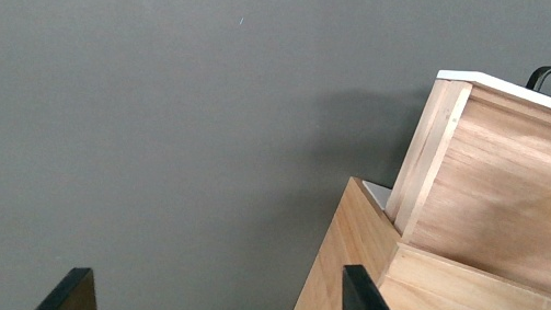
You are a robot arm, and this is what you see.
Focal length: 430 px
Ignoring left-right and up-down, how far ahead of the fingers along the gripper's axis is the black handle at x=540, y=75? 24.9 cm
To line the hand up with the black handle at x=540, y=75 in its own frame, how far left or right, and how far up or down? right by 29.0 cm; up by 9.7 cm
